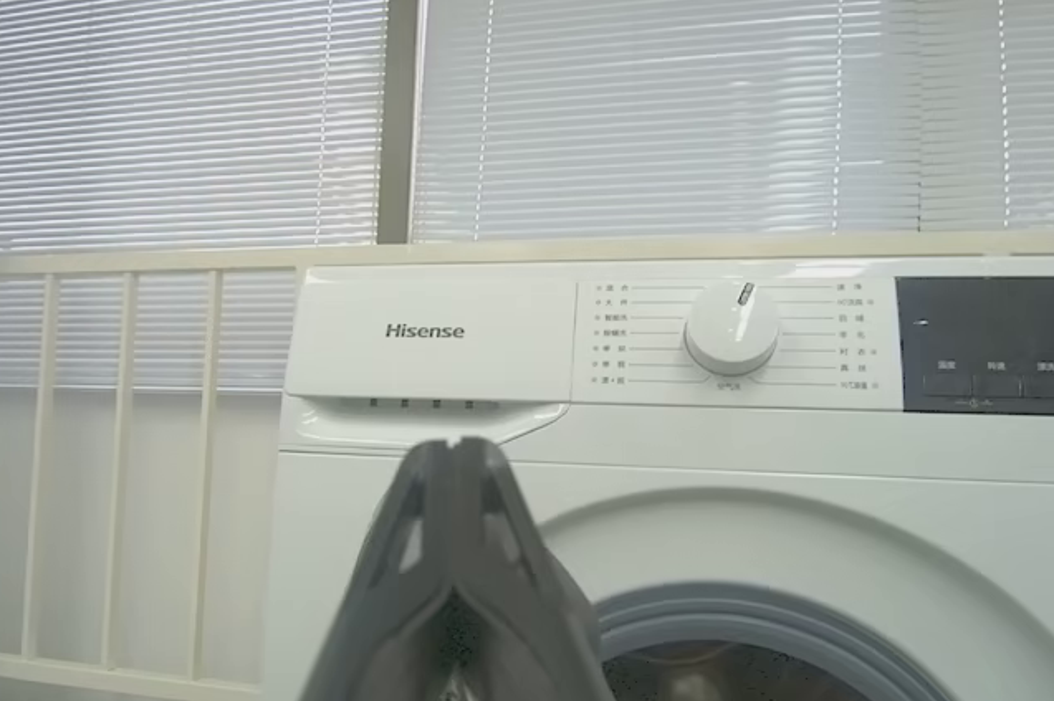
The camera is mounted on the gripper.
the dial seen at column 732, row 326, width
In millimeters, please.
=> 54
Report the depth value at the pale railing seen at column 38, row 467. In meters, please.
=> 1.540
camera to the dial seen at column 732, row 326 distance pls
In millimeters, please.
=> 483
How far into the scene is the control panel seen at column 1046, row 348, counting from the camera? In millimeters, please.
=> 450
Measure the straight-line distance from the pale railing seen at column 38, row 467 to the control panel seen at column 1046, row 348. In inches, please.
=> 62.2
